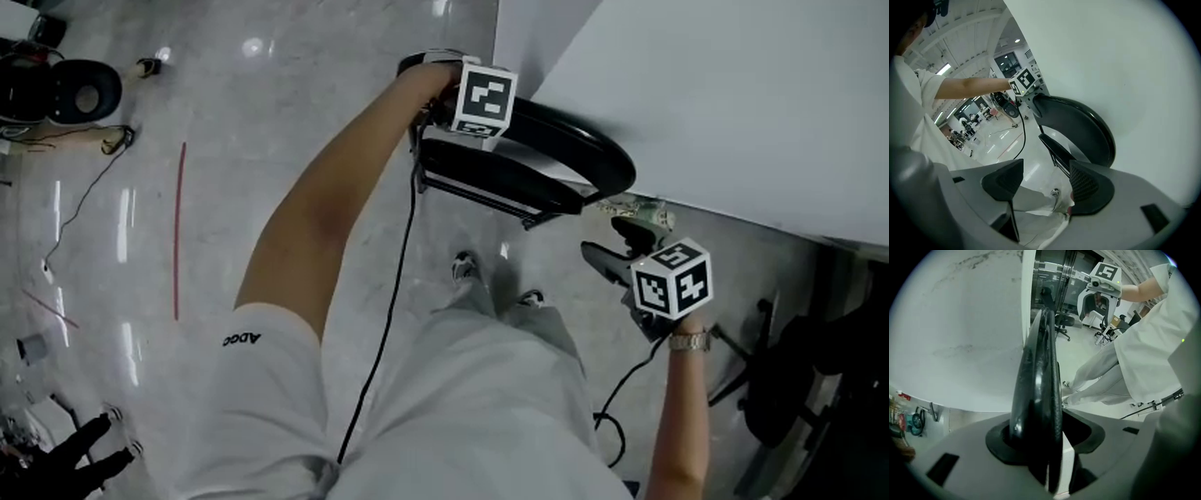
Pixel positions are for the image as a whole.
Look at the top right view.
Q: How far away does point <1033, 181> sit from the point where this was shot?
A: Around 36.4 in.
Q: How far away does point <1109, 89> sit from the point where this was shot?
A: Around 4.1 in.
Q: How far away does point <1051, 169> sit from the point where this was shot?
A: Around 38.5 in.
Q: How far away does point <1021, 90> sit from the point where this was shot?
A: Around 8.9 in.
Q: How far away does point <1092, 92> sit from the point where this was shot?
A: Around 5.2 in.
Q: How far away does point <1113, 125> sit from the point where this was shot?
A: Around 5.7 in.
